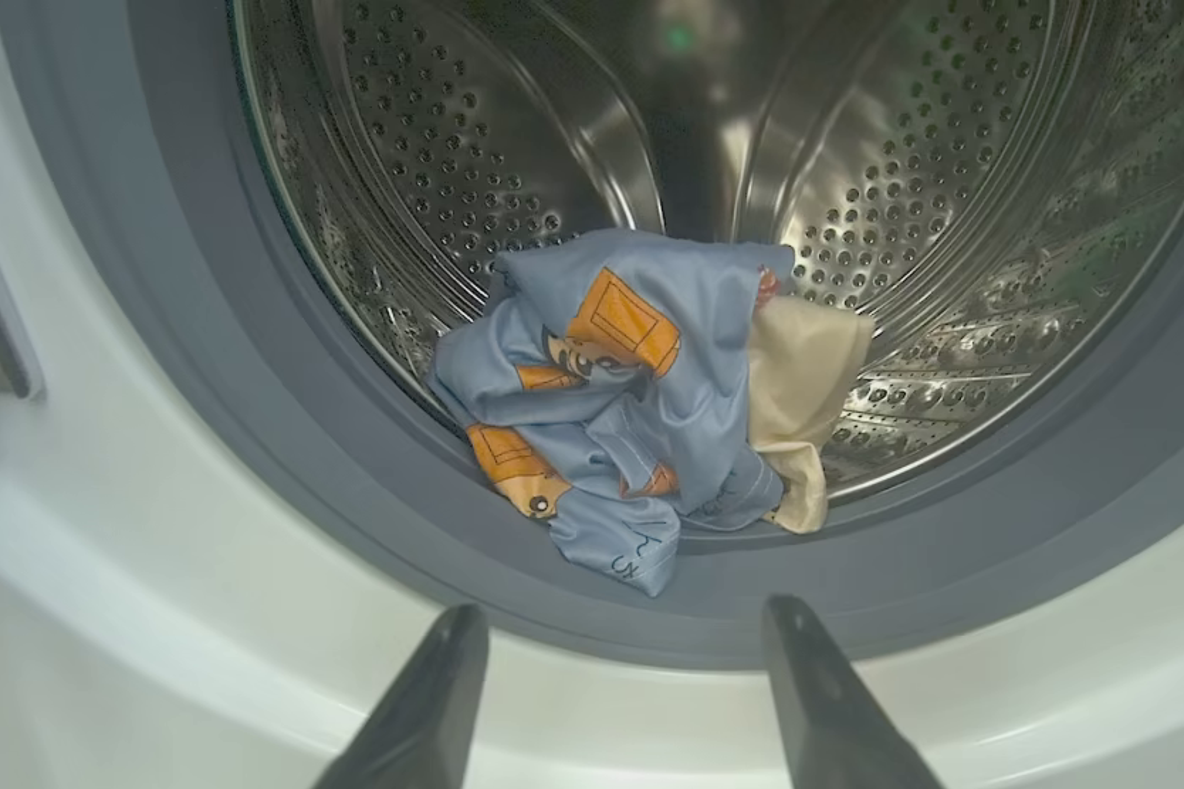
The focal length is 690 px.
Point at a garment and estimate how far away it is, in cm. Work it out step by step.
Pixel: (591, 378)
Endpoints: (599, 569), (615, 231)
Size in the image = sqrt((615 - 599)^2 + (569 - 231)^2) = 338 px
Real size ≈ 11.4 cm
Distance from the camera = focal length * real size / size in the image = 690 * 11.4 / 338 = 23.3 cm
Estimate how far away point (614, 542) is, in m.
0.25
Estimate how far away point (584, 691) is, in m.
0.25
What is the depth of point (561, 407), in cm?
24.7
